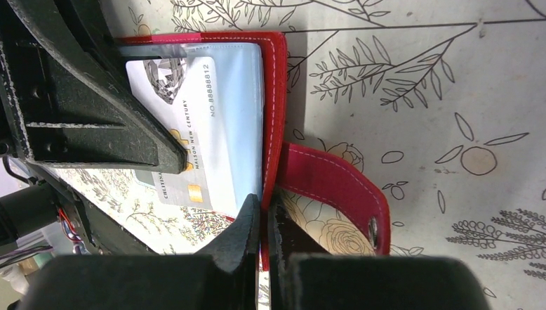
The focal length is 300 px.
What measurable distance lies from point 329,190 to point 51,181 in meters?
0.47

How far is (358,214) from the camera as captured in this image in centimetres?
11.4

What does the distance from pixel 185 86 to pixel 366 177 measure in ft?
0.29

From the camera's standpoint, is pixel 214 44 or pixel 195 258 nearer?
pixel 195 258

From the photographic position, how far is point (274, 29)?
12.0cm

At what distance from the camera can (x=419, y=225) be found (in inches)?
4.39

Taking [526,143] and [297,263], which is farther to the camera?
[526,143]

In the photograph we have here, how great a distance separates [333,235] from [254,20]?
100mm

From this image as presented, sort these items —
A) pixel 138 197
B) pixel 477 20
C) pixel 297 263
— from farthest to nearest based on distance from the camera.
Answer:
1. pixel 138 197
2. pixel 477 20
3. pixel 297 263

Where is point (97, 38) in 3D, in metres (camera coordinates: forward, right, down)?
(0.159, -0.093, -0.062)

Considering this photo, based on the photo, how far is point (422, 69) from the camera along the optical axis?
0.09 metres

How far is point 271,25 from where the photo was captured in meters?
0.12

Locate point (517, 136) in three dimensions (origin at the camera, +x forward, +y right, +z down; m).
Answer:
(0.084, 0.067, -0.005)

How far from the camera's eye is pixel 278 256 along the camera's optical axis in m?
0.07

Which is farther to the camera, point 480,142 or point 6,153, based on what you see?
point 6,153

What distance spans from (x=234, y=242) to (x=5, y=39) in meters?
0.14

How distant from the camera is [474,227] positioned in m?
0.10

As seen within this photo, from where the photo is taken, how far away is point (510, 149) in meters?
0.09

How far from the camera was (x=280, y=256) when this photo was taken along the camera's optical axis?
0.07 meters

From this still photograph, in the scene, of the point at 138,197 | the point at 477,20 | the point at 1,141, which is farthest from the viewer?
the point at 138,197

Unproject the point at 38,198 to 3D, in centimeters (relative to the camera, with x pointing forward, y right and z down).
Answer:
(41.6, -33.1, 6.2)

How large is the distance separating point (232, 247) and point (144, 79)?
105mm
